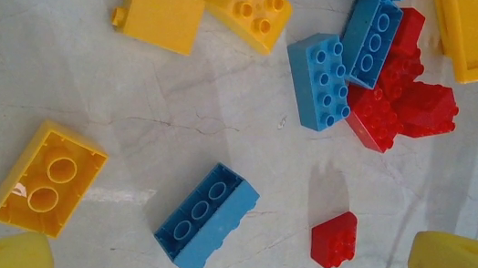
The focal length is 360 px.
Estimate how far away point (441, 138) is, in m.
0.39
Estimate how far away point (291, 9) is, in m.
0.22
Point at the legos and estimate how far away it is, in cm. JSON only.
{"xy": [204, 220], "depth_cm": 21.3}
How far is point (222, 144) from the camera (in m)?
0.24
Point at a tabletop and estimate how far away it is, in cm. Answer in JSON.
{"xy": [105, 14], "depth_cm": 18.3}
